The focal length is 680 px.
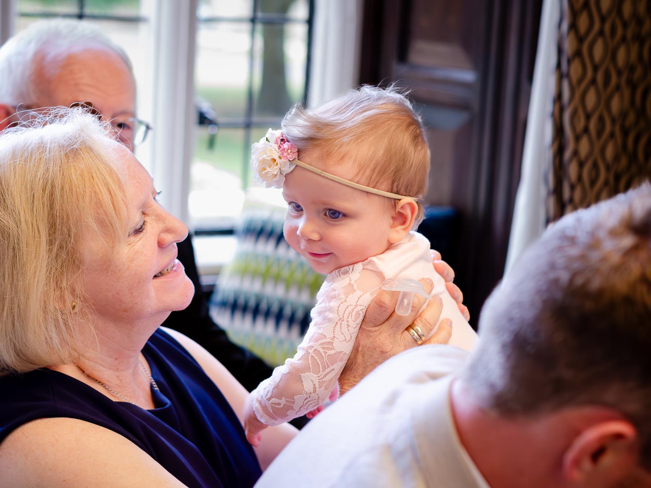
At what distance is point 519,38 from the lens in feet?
9.91

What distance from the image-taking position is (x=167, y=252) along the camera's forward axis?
1.43 meters

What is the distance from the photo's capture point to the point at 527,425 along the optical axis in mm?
715

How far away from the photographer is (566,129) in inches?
110

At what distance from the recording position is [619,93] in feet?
9.36

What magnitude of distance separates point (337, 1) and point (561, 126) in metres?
1.60

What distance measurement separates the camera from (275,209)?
328cm

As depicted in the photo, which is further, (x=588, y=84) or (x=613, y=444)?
(x=588, y=84)

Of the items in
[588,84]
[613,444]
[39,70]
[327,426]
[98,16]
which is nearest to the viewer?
[613,444]

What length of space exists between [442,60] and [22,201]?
8.69ft

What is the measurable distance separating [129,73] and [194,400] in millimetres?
1209

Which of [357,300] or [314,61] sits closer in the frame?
[357,300]

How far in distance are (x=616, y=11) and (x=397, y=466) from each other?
8.52 feet

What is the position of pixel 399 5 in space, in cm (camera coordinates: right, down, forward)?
(40, -129, 370)

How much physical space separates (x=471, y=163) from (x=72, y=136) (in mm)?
2345

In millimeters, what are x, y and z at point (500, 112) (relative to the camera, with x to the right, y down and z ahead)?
(812, -609, 3173)

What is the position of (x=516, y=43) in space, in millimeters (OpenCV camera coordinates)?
(847, -890, 3033)

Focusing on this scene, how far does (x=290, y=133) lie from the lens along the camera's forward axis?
58.2 inches

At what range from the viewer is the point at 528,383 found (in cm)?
70

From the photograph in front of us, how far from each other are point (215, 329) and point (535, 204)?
1457mm

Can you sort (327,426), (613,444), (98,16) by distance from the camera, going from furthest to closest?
(98,16) → (327,426) → (613,444)

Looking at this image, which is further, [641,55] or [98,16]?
[98,16]

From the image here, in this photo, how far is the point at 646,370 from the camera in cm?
64
